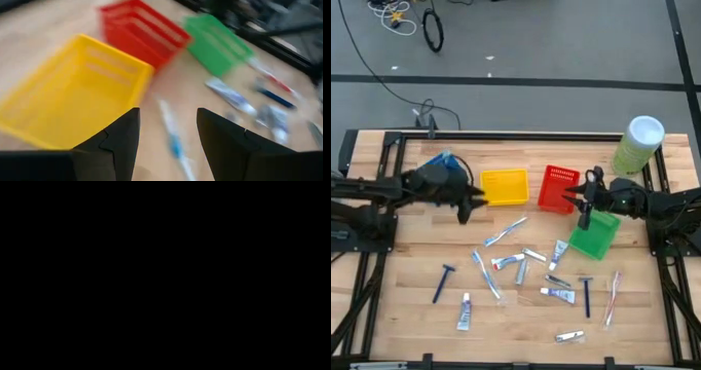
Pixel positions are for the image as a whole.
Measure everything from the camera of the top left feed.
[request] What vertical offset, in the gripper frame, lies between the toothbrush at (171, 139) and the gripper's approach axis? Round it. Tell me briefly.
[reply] Nudge it 11cm down.
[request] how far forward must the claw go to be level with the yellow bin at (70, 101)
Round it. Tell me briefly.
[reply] Looks like 12cm.
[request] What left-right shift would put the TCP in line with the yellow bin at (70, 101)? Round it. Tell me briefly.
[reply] Maybe 12cm left.
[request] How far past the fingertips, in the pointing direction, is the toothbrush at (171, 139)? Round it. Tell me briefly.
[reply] Roughly 12cm ahead of the tips.
